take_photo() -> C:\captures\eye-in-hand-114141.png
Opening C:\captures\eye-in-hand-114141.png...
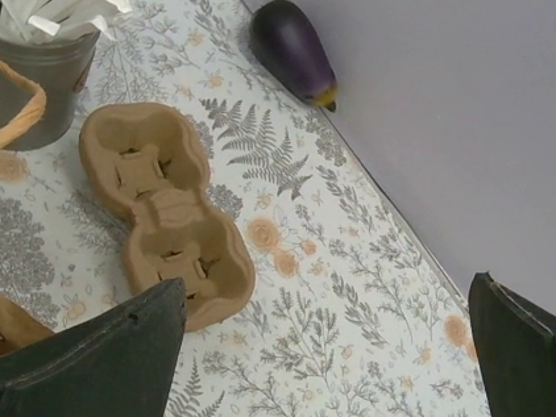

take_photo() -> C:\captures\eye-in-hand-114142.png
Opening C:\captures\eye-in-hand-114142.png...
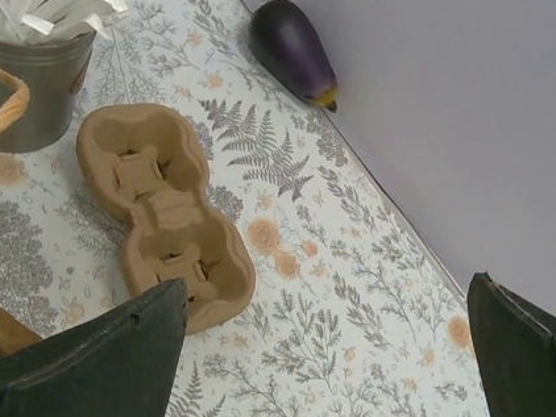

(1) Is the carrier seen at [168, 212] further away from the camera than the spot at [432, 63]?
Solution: nope
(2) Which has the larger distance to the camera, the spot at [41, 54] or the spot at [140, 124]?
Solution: the spot at [140, 124]
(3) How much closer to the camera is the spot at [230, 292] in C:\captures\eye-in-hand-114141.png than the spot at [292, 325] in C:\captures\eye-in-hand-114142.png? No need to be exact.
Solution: 3 in
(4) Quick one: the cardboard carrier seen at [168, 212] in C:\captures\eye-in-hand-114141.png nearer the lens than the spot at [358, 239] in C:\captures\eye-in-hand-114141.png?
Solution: yep
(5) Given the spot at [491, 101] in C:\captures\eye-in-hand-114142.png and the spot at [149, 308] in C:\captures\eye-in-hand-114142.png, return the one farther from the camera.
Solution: the spot at [491, 101] in C:\captures\eye-in-hand-114142.png
